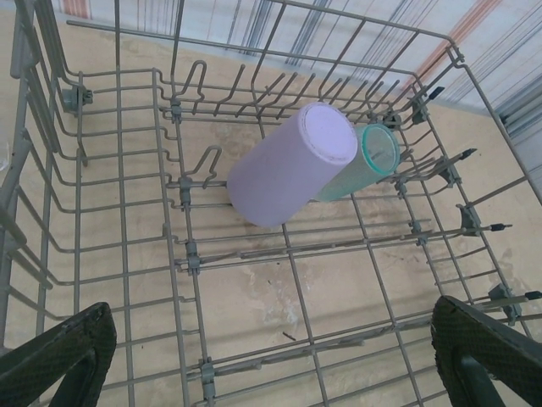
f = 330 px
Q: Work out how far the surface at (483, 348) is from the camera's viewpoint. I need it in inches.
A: ~2.8 in.
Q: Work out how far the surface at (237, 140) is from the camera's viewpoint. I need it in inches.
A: ~18.1 in.
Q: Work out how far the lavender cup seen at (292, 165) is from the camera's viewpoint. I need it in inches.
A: ~10.9 in.
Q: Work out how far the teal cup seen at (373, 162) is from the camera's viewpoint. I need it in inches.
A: ~13.3 in.
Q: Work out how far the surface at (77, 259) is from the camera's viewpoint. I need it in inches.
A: ~12.3 in.
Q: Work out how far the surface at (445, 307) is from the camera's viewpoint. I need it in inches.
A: ~3.3 in.
